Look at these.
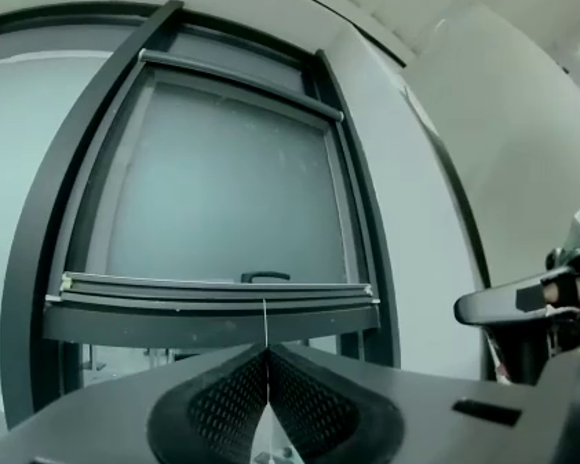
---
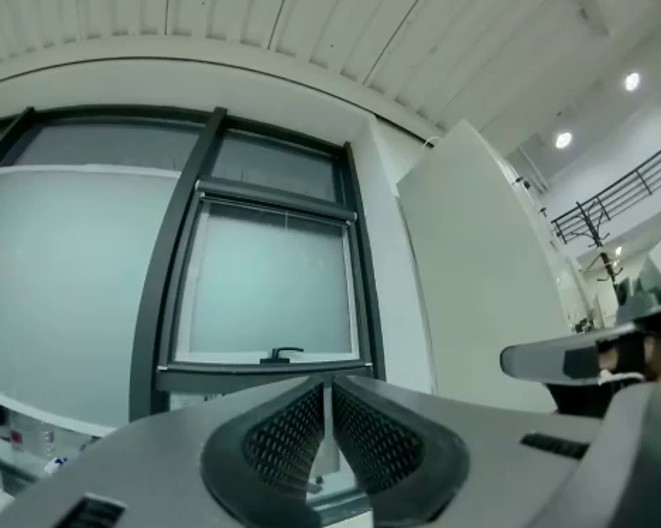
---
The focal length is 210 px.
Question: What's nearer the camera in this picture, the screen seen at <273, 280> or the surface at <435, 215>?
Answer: the surface at <435, 215>

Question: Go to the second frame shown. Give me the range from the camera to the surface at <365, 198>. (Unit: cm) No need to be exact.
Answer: roughly 124 cm

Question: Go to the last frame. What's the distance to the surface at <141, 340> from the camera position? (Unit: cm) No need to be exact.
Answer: roughly 52 cm

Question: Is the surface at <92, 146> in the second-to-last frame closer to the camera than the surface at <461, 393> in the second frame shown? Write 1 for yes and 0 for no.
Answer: 1

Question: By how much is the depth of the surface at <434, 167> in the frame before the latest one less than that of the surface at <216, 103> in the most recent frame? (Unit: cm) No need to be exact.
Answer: 55 cm

